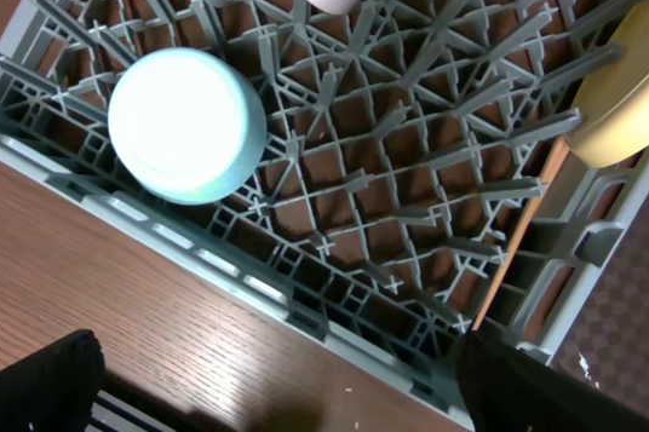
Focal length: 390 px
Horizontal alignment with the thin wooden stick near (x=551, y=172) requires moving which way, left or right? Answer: Right.
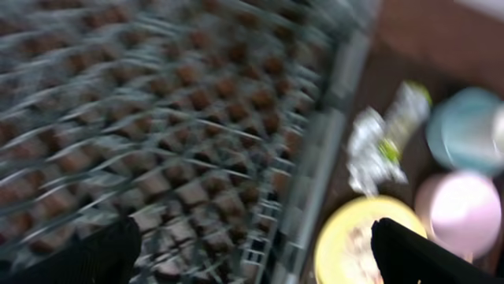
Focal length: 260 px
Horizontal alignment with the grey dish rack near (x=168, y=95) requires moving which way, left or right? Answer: Left.
